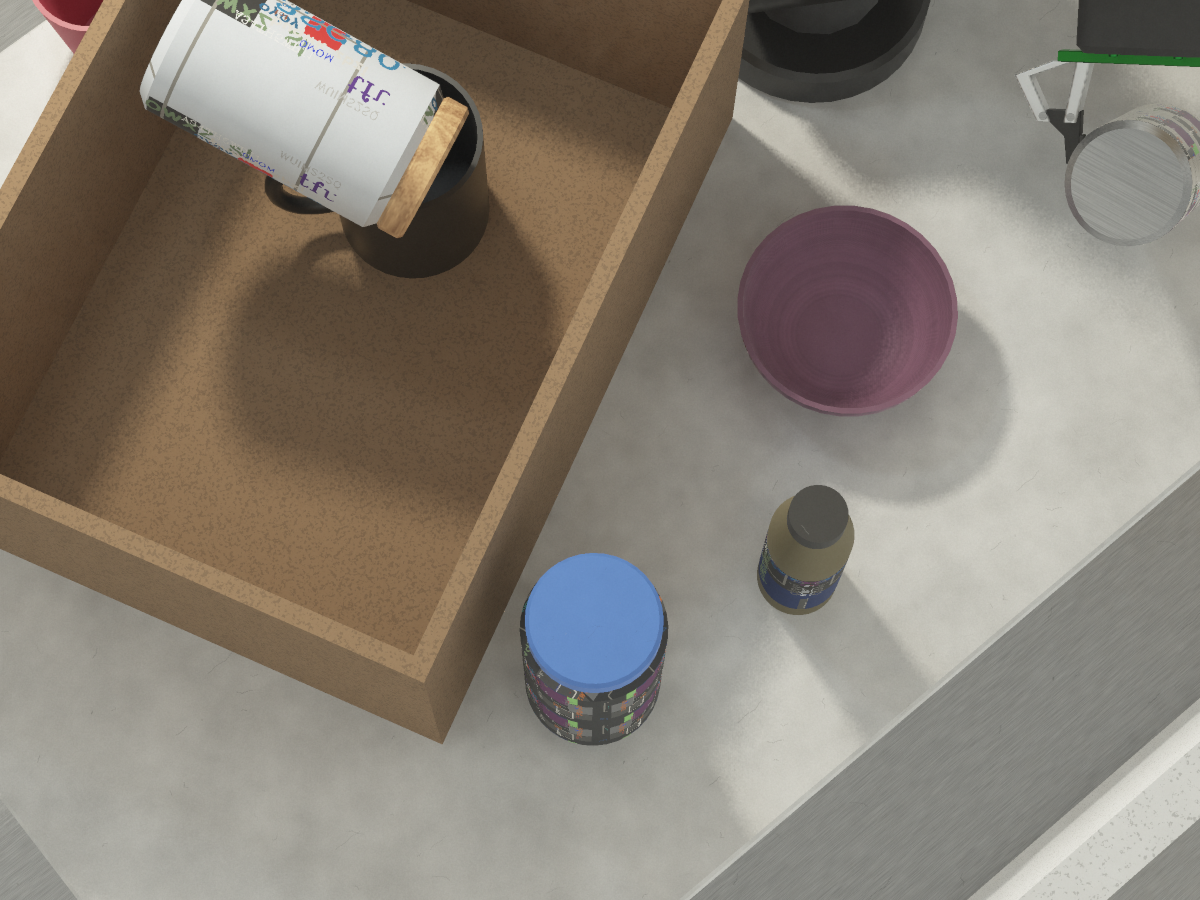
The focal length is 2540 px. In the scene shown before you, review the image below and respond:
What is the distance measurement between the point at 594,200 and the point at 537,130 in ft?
0.178

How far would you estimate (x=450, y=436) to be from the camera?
141.2 centimetres

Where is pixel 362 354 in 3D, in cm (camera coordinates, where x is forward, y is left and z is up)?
(142.6, 13.3, 5.4)

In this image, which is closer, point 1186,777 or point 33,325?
point 1186,777

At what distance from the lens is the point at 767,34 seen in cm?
144.8

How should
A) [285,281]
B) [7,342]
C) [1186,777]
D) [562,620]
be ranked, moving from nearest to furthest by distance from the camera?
[1186,777] < [562,620] < [7,342] < [285,281]

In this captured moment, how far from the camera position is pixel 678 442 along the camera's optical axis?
4.644 ft

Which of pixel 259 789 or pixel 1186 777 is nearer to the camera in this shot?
pixel 1186 777

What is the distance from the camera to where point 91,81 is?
1.304 metres

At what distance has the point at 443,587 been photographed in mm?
1388

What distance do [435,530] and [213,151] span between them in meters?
0.260

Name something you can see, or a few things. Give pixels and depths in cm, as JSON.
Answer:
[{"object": "jar", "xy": [304, 106], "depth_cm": 125.9}]

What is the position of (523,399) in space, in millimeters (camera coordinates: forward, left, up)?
(1419, 43, 28)

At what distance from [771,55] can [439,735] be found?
0.430 meters

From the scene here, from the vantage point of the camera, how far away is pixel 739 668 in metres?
1.380

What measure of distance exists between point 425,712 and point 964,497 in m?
0.332

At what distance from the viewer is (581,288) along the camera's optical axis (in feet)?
4.717

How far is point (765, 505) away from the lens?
1.406 m
